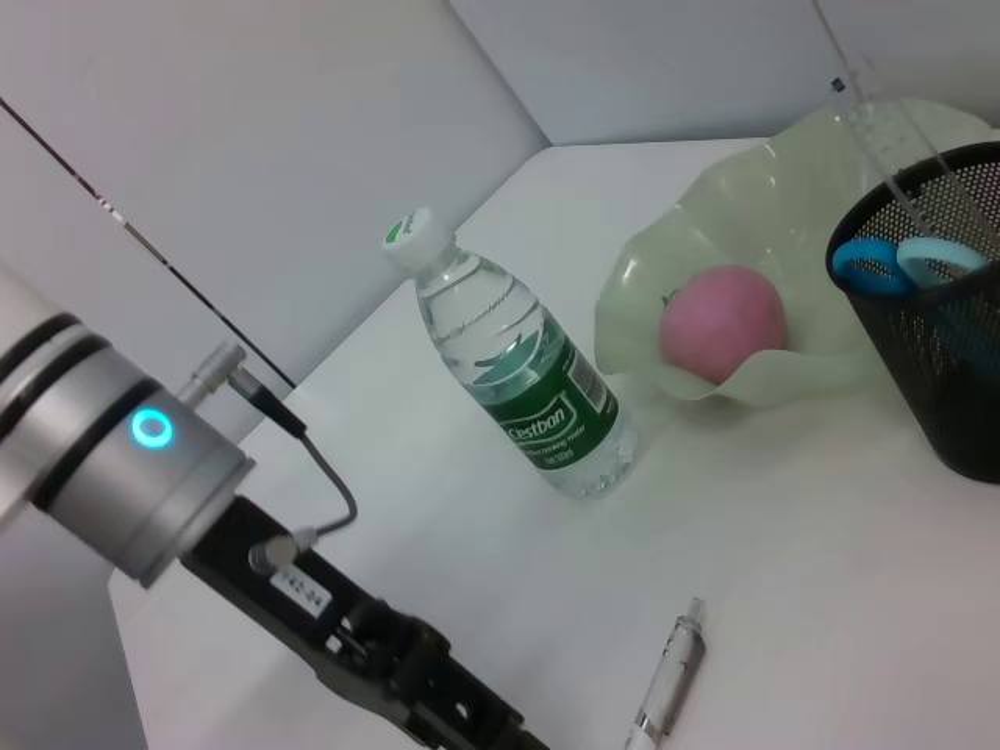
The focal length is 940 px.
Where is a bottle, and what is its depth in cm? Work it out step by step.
Position in the image: (516, 363)
Edges: (395, 225), (621, 478)
Apparent span = √((621 − 395)² + (478 − 225)²) = 339 px
Physical span ≈ 18.1 cm
Distance = focal length × physical span / apparent span = 940 × 18.1 / 339 = 50.2 cm
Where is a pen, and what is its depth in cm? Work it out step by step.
Position in the image: (667, 685)
Edges: (655, 671), (691, 686)
Apparent span = √((691 − 655)² + (686 − 671)²) = 39 px
Physical span ≈ 1.6 cm
Distance = focal length × physical span / apparent span = 940 × 1.6 / 39 = 38.6 cm
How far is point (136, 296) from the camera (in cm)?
86.3
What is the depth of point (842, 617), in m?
0.369
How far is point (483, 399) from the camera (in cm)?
49.0
